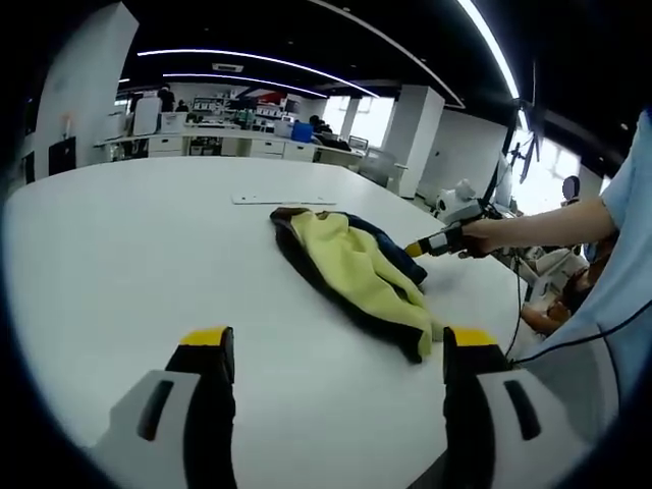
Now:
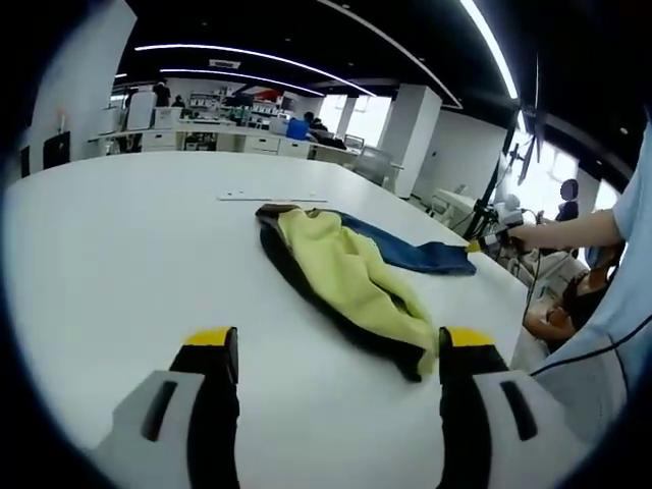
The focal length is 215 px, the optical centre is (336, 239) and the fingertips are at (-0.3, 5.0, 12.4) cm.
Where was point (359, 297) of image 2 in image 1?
[366, 289]
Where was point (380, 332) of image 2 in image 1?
[384, 317]
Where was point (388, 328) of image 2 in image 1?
[391, 314]
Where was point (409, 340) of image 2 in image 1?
[409, 323]
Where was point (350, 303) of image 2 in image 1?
[359, 294]
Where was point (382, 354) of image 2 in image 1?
[387, 338]
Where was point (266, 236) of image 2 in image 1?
[281, 237]
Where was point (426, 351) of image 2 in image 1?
[424, 332]
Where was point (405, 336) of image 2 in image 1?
[407, 320]
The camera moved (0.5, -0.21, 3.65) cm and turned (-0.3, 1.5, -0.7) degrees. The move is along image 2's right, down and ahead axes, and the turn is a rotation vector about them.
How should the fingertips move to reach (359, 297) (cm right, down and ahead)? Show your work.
Same point in image 1: (366, 289)
Lens distortion: small
Corrected for the turn = (366, 289) rotated by (0.3, -1.5, 0.7) degrees = (360, 288)
Parallax in y = 288 - 297 = -9 px, too small to triangulate
Depth ≈ 22.4 cm
Right of the camera ≈ 2.5 cm
Down from the camera ≈ 6.3 cm
From the fingertips = (right, down, depth) - fingertips = (2.5, 6.3, 22.4) - (-0.3, 5.0, 12.4) = (2.8, 1.3, 10.0) cm
Is that point where the fingertips would close? no
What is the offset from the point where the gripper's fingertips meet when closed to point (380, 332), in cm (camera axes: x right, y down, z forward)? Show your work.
Same point in image 1: (384, 317)
Lens distortion: too large to triangulate
Depth ≈ 19.5 cm
Right of the camera ≈ 4.4 cm
Down from the camera ≈ 9.2 cm
From the fingertips = (right, down, depth) - fingertips = (4.4, 9.2, 19.5) - (-0.3, 5.0, 12.4) = (4.7, 4.2, 7.1) cm
Is that point where the fingertips would close? no
